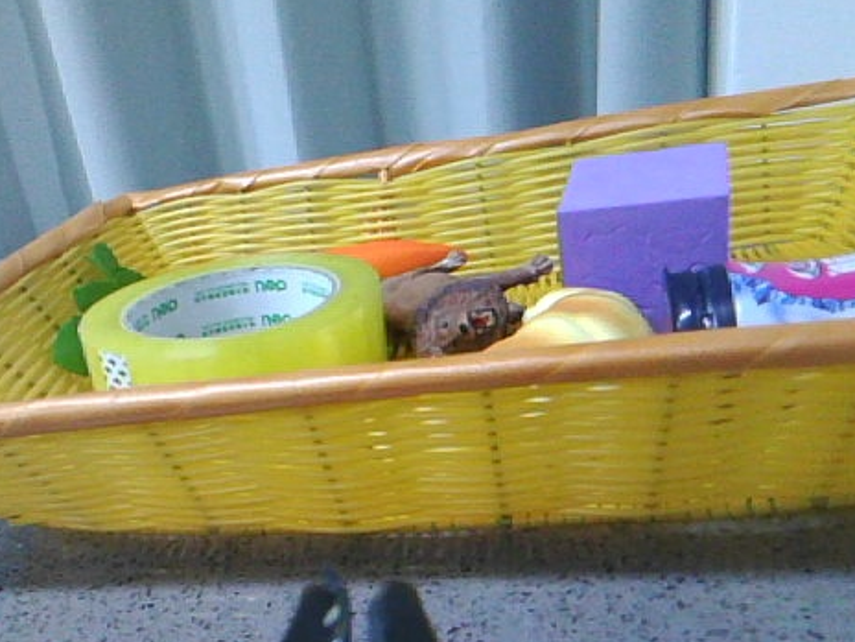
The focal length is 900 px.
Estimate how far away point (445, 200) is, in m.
0.457
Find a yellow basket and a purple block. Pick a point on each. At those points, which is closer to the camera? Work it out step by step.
Yellow basket: at (734, 421), depth ≈ 21.8 cm
Purple block: at (644, 216), depth ≈ 33.4 cm
Compare the depths: 21.8 < 33.4
Answer: yellow basket
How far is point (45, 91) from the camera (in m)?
0.673
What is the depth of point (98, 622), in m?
0.265
